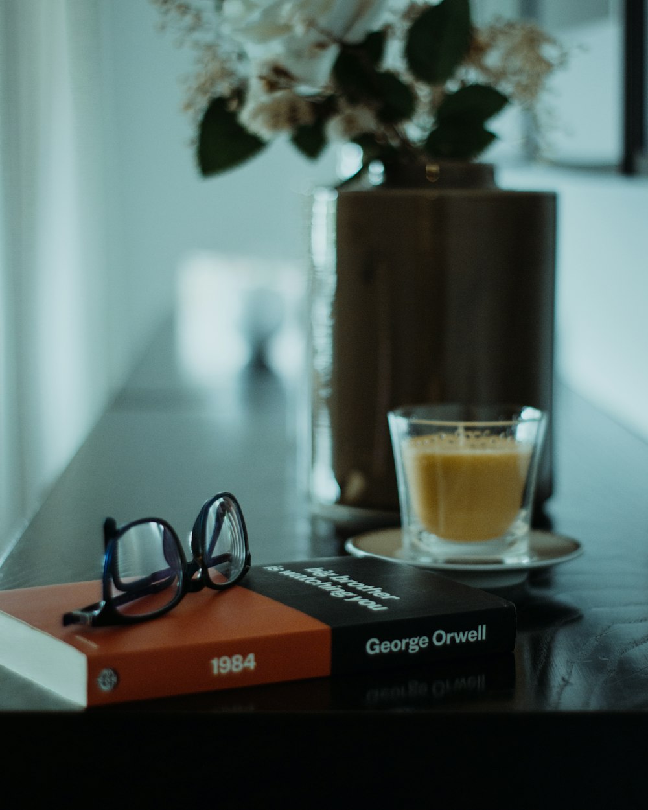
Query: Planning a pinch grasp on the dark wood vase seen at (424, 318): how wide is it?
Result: Maybe 6 inches.
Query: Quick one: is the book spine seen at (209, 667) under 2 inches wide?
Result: yes
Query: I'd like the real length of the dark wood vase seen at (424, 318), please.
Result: I'd say 10 inches.
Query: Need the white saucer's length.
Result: It measures roughly 5 inches.
